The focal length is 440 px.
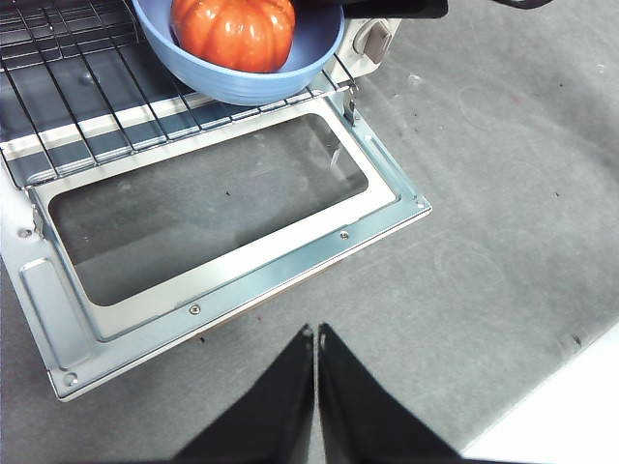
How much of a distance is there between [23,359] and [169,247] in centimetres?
11.5

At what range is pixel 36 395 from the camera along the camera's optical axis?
271mm

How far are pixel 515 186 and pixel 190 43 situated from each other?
34.6 centimetres

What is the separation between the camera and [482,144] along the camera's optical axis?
476mm

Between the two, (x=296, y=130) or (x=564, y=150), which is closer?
(x=296, y=130)

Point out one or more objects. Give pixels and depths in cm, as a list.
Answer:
- orange pumpkin [234,32]: 27.4 cm

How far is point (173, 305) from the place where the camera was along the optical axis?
0.903ft

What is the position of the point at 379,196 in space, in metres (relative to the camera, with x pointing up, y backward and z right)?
(0.029, -0.356, 0.051)

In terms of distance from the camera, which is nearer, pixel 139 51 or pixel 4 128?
pixel 4 128

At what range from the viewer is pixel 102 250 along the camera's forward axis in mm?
321

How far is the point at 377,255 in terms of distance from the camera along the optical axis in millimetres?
379

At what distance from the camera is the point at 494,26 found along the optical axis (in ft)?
1.924

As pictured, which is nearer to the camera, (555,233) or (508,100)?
(555,233)

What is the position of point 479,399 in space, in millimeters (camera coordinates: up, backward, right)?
(-130, -342, 126)

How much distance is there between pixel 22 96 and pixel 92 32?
82 millimetres

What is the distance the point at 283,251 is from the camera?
311 millimetres

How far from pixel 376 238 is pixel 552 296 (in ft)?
0.632

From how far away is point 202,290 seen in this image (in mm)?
284
